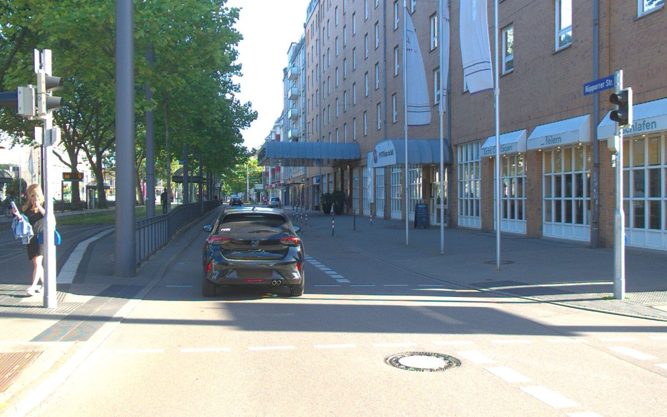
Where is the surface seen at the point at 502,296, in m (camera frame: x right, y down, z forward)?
(2.93, 1.45, 10.45)

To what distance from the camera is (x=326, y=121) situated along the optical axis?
63397mm

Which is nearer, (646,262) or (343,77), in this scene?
(646,262)

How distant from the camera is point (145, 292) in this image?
10029mm

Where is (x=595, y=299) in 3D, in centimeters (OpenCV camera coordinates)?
(425, 141, 976)

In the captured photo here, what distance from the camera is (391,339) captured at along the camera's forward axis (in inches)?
275

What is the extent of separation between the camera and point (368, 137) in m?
45.2

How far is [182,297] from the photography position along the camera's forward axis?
31.7 ft

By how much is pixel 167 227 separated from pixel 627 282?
1368 cm

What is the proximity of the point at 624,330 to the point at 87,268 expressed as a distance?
1002cm

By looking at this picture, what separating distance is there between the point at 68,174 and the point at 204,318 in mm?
49590

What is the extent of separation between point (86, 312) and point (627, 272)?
10.2 m

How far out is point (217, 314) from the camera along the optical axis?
8.31 metres

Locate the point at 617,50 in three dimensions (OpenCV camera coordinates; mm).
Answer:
(7970, -4231, 16768)

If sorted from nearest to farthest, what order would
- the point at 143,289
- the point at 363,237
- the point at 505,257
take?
the point at 143,289, the point at 505,257, the point at 363,237

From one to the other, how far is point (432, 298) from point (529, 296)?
5.78ft

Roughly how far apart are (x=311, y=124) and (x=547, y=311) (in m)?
69.0

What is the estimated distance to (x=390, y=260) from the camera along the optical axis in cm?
1621

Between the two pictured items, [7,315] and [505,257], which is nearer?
[7,315]

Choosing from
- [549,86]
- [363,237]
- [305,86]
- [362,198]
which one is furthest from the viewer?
[305,86]

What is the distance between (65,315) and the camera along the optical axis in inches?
312

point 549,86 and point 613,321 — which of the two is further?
point 549,86

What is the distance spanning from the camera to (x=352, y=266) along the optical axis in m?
14.6
